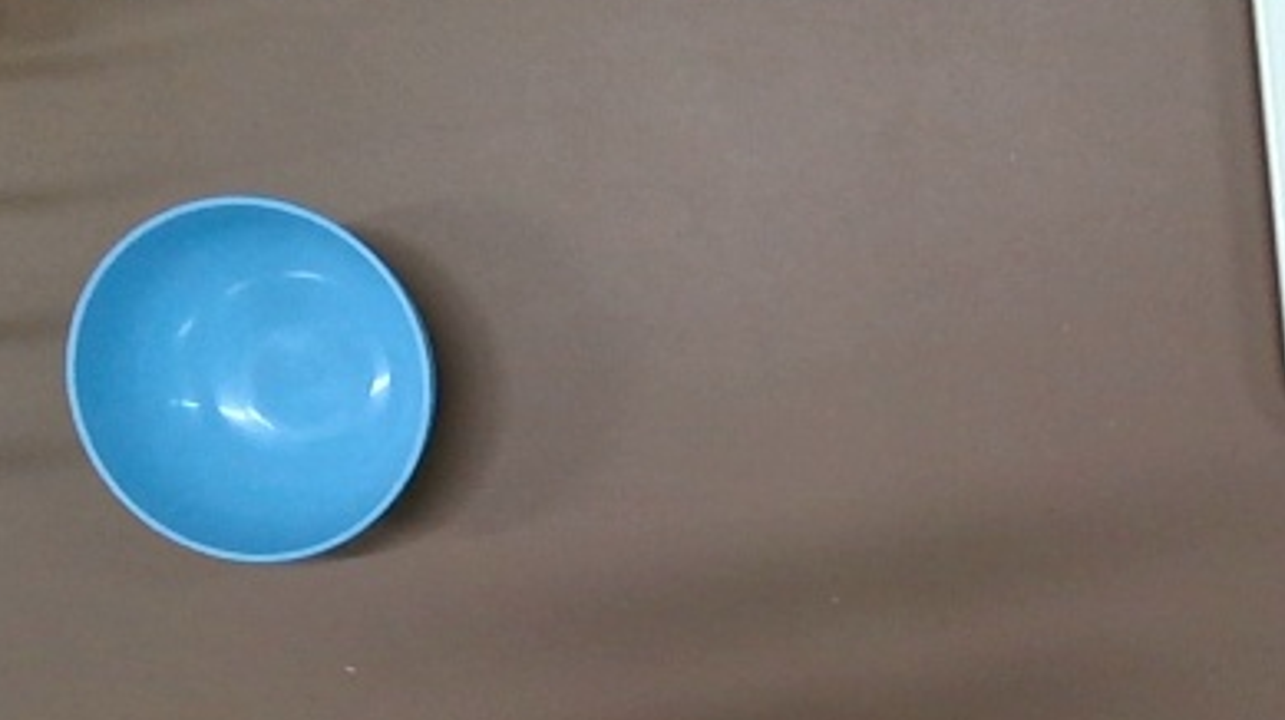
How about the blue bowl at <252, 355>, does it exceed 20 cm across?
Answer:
no
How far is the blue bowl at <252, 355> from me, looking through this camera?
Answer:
approximately 508 mm
